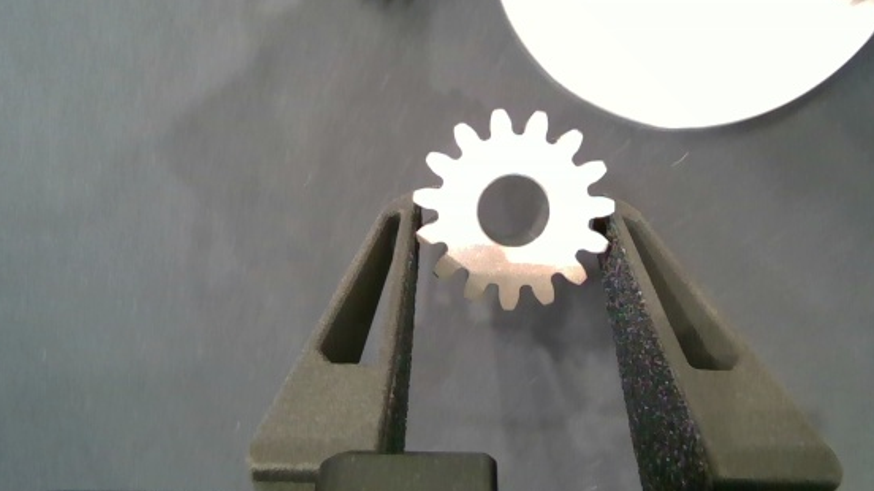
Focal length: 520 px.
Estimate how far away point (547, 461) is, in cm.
19.0
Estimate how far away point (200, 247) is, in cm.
19.2
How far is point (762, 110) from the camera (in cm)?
17.9
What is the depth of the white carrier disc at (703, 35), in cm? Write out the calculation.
Real size: about 12.2 cm
Edge pixels: (518, 35), (871, 35)
Size in pixels = 871 - 518 = 353 px
Depth = focal length * real size / size in pixels = 520 * 12.2 / 353 = 18.0 cm
